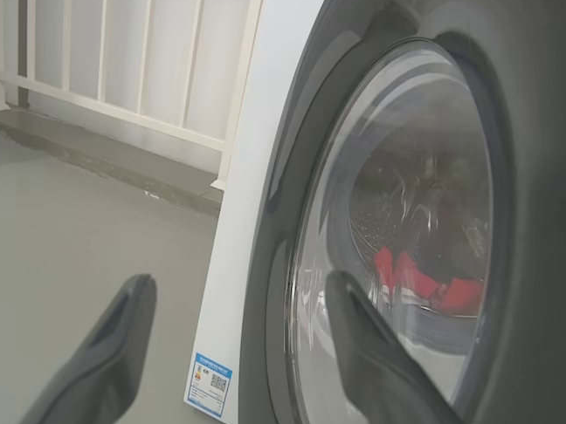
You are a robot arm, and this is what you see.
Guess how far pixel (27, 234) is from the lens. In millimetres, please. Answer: It's about 1035 millimetres away.
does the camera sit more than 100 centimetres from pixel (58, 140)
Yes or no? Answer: yes
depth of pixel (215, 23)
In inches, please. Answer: 48.3 inches, roughly.
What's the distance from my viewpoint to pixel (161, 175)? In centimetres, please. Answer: It's roughly 136.0 centimetres from the lens.
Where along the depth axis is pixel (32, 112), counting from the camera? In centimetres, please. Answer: Estimated at 151.6 centimetres.
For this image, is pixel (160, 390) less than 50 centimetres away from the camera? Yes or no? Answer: no
